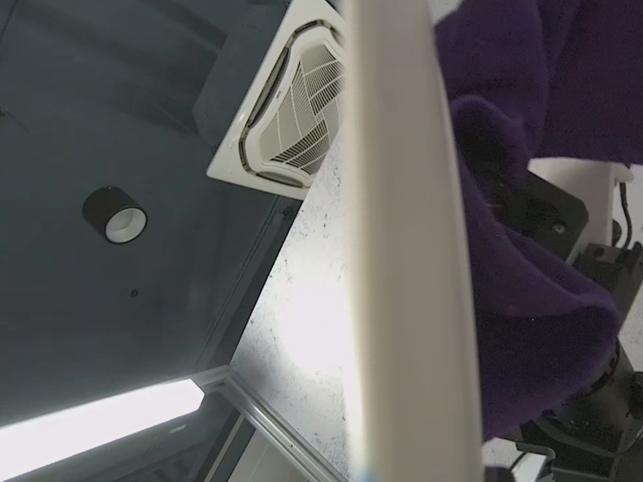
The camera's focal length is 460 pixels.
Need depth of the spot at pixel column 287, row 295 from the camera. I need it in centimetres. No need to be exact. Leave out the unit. 82
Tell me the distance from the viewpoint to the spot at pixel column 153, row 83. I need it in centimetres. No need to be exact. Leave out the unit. 207
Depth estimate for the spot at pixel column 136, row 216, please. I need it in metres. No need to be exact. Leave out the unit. 1.65
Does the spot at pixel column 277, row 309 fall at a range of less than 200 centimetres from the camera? Yes.
